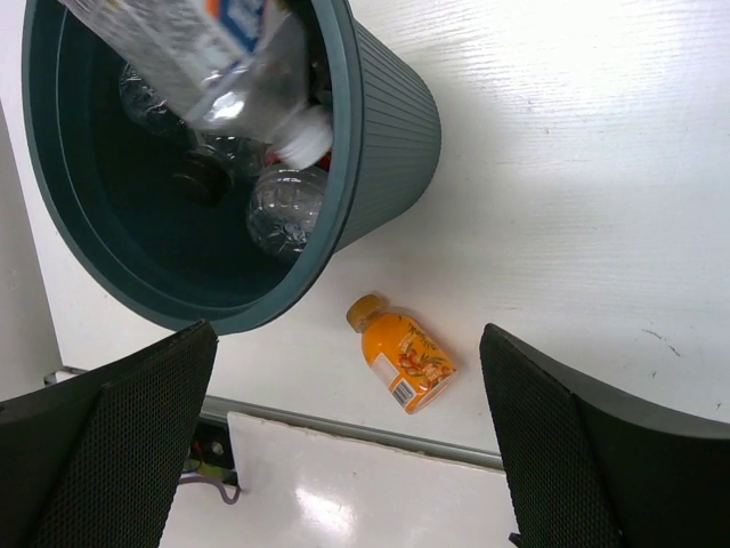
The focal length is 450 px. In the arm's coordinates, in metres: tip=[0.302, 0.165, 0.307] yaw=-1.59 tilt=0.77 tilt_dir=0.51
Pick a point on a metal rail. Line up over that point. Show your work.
Metal rail: pixel (343, 432)
Where the gripper would land: (500, 230)
Error right in the picture ~ -0.166 m
Error up in the picture ~ -0.257 m
Picture right, in the arm's axes = (cos(yaw), sin(yaw)) = (cos(-1.59), sin(-1.59)) = (-0.019, -1.000)
Picture up, in the arm's axes = (-sin(yaw), cos(yaw)) = (1.000, -0.019)
Move = error right * picture right + error up * picture up = -0.166 * (-0.019, -1.000) + (-0.257) * (1.000, -0.019) = (-0.254, 0.171) m
Target = tip + move = (0.302, 0.165) + (-0.254, 0.171) = (0.048, 0.336) m
Length of the move = sqrt((-0.254)**2 + 0.171**2) = 0.306 m
Lined up before the move (within 0.02 m)? 0.306 >= 0.02, so no
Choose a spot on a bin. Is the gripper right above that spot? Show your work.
Bin: pixel (382, 127)
Where the gripper would land: (500, 230)
Error right in the picture ~ -0.038 m
Error up in the picture ~ 0.075 m
Picture right, in the arm's axes = (cos(yaw), sin(yaw)) = (cos(-1.59), sin(-1.59)) = (-0.019, -1.000)
Picture up, in the arm's axes = (-sin(yaw), cos(yaw)) = (1.000, -0.019)
Move = error right * picture right + error up * picture up = -0.038 * (-0.019, -1.000) + 0.075 * (1.000, -0.019) = (0.076, 0.037) m
Target = tip + move = (0.302, 0.165) + (0.076, 0.037) = (0.378, 0.202) m
Length of the move = sqrt(0.076**2 + 0.037**2) = 0.085 m
Lined up (within 0.02 m)? 0.085 >= 0.02, so no
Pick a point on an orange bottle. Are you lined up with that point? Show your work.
Orange bottle: pixel (405, 361)
Where the gripper would land: (500, 230)
Error right in the picture ~ -0.064 m
Error up in the picture ~ -0.115 m
Picture right, in the arm's axes = (cos(yaw), sin(yaw)) = (cos(-1.59), sin(-1.59)) = (-0.019, -1.000)
Picture up, in the arm's axes = (-sin(yaw), cos(yaw)) = (1.000, -0.019)
Move = error right * picture right + error up * picture up = -0.064 * (-0.019, -1.000) + (-0.115) * (1.000, -0.019) = (-0.114, 0.066) m
Target = tip + move = (0.302, 0.165) + (-0.114, 0.066) = (0.188, 0.231) m
Length of the move = sqrt((-0.114)**2 + 0.066**2) = 0.132 m
Lined up (within 0.02 m)? 0.132 >= 0.02, so no
